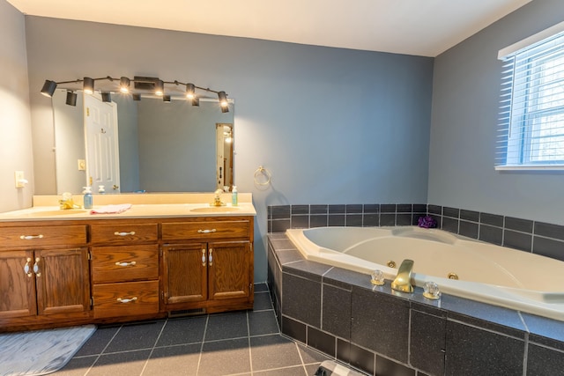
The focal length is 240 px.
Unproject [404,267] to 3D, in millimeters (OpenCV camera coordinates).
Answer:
(668, 434, 1321)

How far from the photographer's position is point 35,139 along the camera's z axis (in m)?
1.99

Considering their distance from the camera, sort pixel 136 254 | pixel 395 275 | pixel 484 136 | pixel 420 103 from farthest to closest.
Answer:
1. pixel 420 103
2. pixel 484 136
3. pixel 136 254
4. pixel 395 275

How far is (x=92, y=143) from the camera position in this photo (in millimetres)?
2068

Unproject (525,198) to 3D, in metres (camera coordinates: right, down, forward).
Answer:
(1.73, 0.07, 1.71)

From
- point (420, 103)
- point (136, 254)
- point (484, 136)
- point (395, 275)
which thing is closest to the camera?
point (395, 275)

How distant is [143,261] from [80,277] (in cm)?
40

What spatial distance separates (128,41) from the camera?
206 centimetres

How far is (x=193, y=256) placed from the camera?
1.78 m

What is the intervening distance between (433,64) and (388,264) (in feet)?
6.87

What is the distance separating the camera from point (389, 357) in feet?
4.07

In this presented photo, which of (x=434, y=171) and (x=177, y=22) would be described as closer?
(x=177, y=22)

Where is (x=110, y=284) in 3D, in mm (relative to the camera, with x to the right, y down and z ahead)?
(-1180, 667, 1661)

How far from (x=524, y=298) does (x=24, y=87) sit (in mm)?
3495

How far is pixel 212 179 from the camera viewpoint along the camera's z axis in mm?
2254

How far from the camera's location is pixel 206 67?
2.19 meters

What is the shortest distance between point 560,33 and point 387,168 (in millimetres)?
1425

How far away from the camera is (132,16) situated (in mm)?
1917

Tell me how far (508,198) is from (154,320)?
2800 millimetres

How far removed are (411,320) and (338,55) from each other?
7.44 feet

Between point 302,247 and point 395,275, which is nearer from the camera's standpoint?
point 395,275

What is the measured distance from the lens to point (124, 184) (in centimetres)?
213

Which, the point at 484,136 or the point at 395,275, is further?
the point at 484,136
